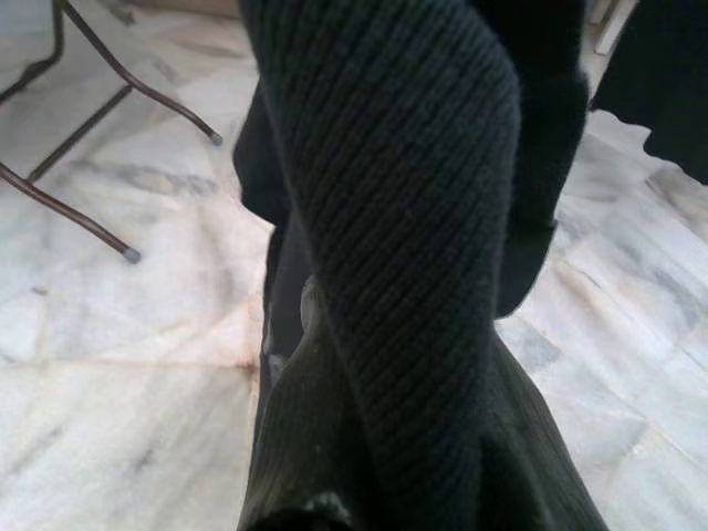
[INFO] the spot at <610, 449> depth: 0.764 m
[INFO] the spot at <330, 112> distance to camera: 0.062 m
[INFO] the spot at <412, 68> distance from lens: 0.060 m
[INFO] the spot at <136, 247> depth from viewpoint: 0.941 m
